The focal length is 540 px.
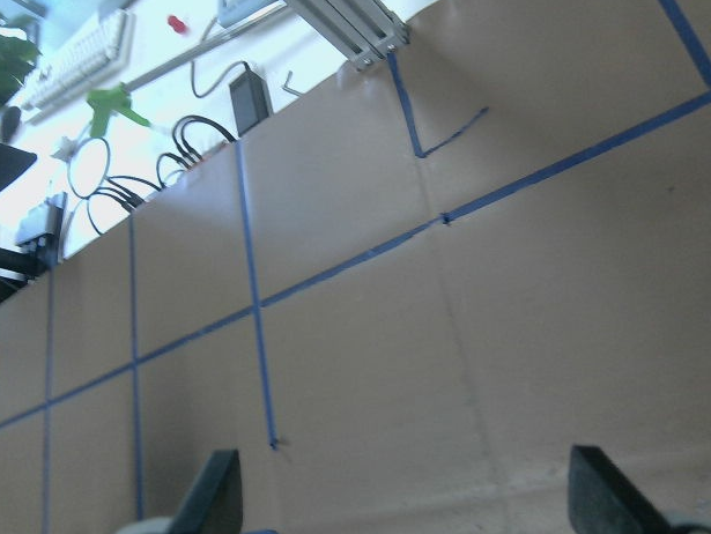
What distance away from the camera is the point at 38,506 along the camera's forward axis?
81.5 cm

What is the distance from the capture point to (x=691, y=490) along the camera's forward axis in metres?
0.353

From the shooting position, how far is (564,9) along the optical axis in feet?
1.580

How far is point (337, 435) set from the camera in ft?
1.723

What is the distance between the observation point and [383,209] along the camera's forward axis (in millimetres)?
552

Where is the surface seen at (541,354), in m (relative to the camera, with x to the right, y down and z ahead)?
(0.149, 0.070, 0.429)

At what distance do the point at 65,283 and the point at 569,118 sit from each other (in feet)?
2.709

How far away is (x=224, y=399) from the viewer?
626 mm

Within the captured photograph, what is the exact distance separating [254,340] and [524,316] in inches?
12.31

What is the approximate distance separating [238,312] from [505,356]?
1.088 feet

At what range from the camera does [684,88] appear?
1.339 ft

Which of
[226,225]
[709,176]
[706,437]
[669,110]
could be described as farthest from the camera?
[226,225]

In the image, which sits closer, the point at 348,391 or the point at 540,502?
the point at 540,502

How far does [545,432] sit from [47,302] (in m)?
0.857

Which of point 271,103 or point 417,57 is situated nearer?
point 417,57

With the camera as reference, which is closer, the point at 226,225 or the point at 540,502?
the point at 540,502

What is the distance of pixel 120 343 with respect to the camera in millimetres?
775

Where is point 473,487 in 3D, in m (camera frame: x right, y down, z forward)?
(0.096, 0.180, 0.437)

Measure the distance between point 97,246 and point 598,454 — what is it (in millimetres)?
883

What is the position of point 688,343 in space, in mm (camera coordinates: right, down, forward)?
(232, 54, 372)

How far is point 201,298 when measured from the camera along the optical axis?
2.264 ft

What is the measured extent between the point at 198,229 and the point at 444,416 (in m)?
0.429

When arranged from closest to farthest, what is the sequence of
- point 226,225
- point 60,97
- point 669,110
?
1. point 669,110
2. point 226,225
3. point 60,97
